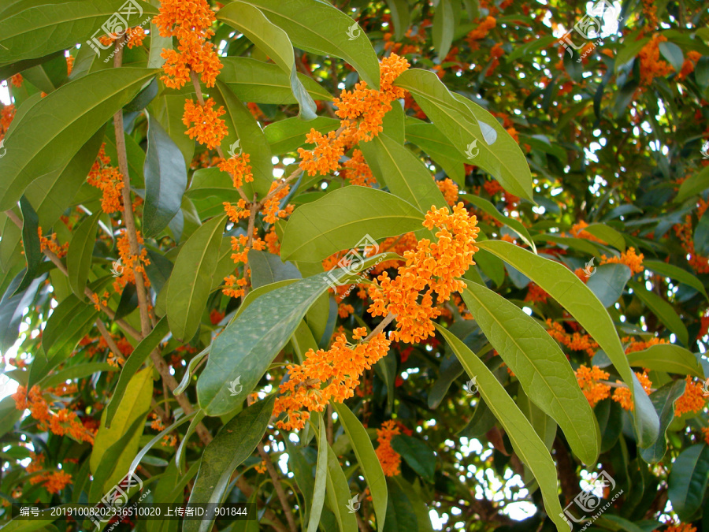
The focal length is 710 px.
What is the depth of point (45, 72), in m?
0.385
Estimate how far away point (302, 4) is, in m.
0.329
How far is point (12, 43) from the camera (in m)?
0.324
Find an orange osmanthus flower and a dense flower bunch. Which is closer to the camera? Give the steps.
Orange osmanthus flower: pixel (387, 448), depth ≈ 51.7 cm
Dense flower bunch: pixel (427, 273), depth ≈ 27.9 cm
Depths: 27.9 < 51.7
Closer to the camera: dense flower bunch
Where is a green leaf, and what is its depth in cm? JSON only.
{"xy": [586, 319], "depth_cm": 28.0}
